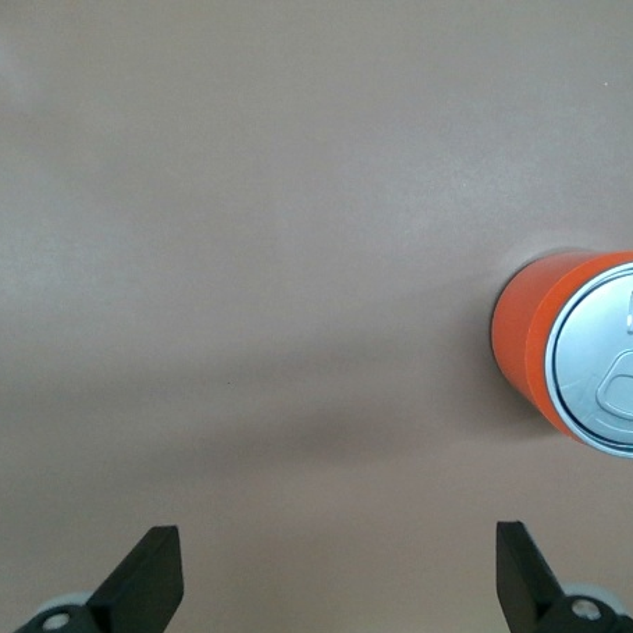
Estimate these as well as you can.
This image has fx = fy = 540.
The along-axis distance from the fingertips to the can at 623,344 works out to 277 mm.
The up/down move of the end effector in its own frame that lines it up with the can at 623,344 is 21 mm up.
